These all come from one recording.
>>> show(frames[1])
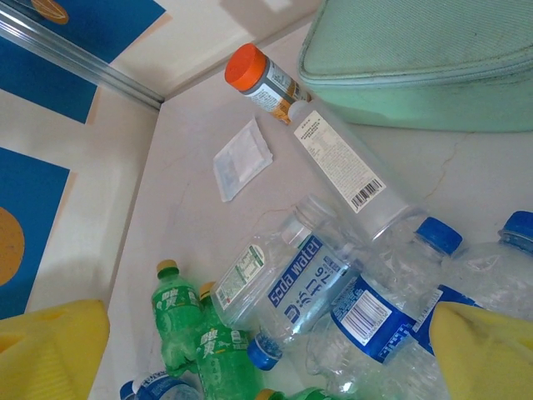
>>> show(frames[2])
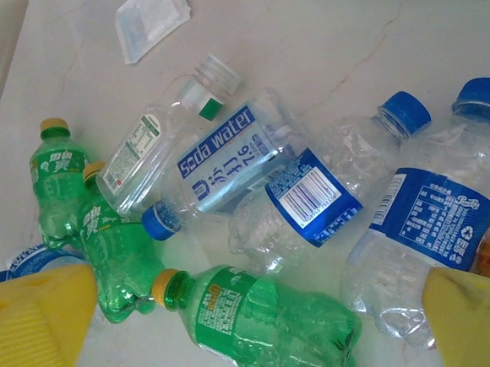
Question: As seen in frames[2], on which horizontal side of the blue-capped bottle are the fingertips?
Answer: Left

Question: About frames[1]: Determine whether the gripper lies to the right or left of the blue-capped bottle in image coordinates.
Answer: Left

